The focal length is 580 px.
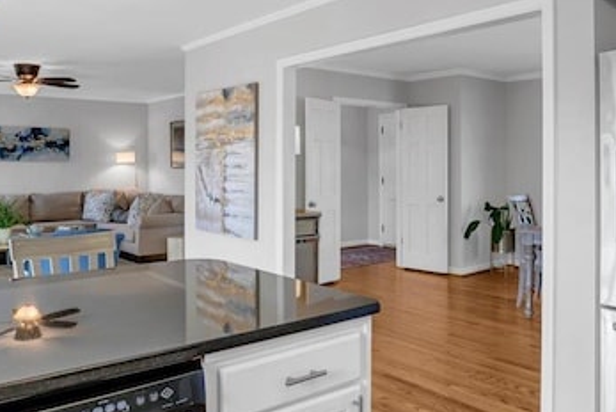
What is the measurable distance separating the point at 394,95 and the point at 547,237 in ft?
15.9

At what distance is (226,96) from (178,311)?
136 inches

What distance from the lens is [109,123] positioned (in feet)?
30.3

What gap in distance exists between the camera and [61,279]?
1883 mm

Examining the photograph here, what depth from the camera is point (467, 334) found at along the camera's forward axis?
465 centimetres

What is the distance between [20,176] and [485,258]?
661 centimetres

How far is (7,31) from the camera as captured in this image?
4.53 m

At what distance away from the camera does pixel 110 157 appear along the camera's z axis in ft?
30.5

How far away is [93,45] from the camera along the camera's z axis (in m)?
5.17

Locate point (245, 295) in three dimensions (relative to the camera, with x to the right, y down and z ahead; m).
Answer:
(-0.19, 0.26, 1.71)

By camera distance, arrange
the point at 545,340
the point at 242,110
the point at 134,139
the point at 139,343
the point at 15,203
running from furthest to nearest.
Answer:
the point at 134,139, the point at 15,203, the point at 242,110, the point at 545,340, the point at 139,343

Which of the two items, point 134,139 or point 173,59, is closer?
point 173,59

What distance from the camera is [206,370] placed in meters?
1.30

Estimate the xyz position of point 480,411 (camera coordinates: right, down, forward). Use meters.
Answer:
(0.88, 1.07, 3.27)

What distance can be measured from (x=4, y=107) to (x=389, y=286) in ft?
20.0

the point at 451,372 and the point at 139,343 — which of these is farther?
the point at 451,372

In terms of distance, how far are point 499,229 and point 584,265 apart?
456 cm

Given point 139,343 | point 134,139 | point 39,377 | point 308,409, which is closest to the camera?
point 39,377

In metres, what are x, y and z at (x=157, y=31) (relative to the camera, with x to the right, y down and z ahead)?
(-1.29, -1.49, 4.69)

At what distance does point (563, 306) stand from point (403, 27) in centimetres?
169

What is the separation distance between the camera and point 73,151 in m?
8.83

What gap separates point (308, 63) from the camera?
4108 mm
